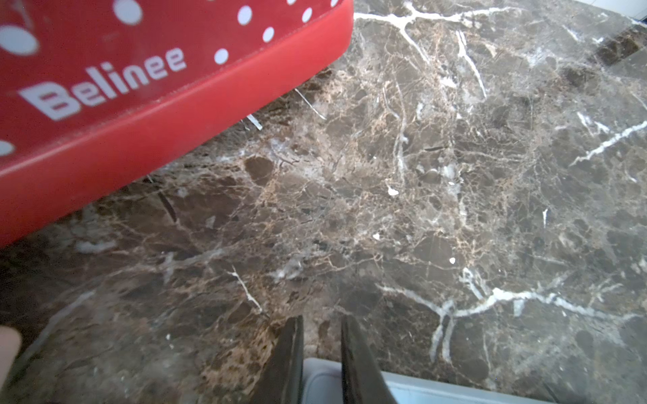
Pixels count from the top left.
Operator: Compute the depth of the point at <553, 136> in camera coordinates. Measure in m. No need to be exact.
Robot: 0.21 m, roughly.
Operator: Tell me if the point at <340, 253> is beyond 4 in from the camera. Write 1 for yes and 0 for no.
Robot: 1
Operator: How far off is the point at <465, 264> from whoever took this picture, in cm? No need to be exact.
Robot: About 15 cm.
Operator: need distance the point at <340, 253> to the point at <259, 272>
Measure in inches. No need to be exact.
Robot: Around 2 in, point to point.
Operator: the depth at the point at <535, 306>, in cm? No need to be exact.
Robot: It's about 16 cm away.
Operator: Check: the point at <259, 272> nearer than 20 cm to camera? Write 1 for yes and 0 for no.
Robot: 1
